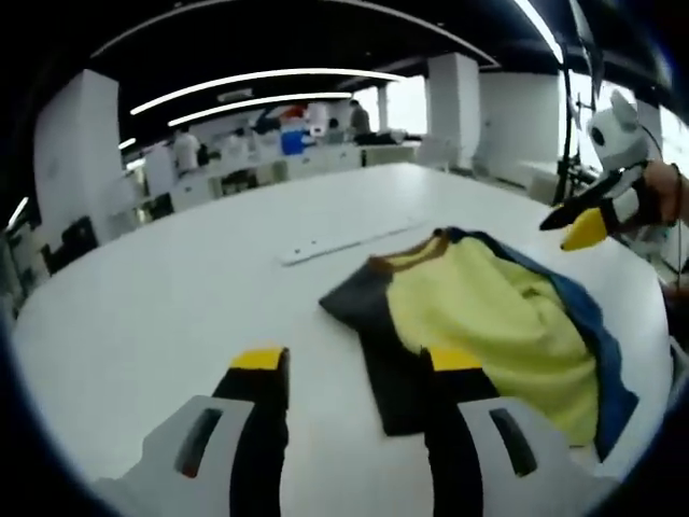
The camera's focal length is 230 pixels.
* **nearer the camera, the spot at pixel column 348, row 148 or the spot at pixel column 231, row 96:** The spot at pixel column 348, row 148.
* **deeper of the spot at pixel column 472, row 112 and the spot at pixel column 276, row 121:** The spot at pixel column 276, row 121.
* **depth of the spot at pixel column 227, row 341:** 0.2 m.
* **depth reading for the spot at pixel column 395, row 109:** 4.8 m.
